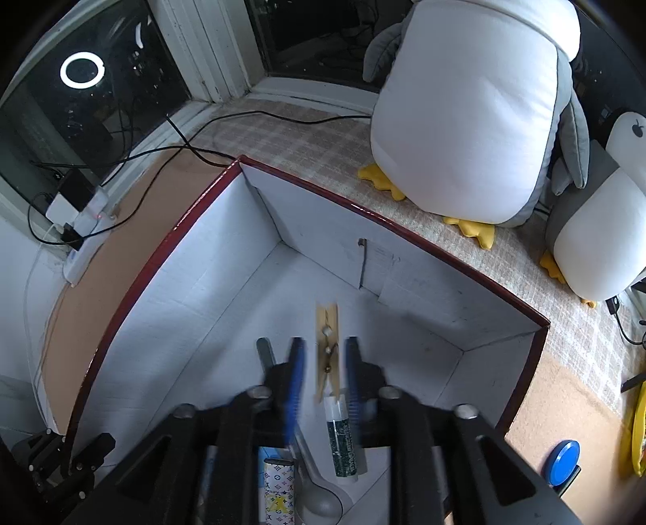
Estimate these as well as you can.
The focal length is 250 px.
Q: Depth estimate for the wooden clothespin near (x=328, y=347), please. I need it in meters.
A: It's 0.183 meters away.
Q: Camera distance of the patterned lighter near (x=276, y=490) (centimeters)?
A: It's 13.2 centimeters away.
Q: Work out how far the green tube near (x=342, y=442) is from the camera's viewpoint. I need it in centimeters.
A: It's about 14.4 centimeters away.
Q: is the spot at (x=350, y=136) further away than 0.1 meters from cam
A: Yes
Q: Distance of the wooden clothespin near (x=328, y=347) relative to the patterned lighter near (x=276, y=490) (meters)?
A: Around 0.122 meters, point to point.
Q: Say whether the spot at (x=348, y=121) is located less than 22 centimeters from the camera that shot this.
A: No
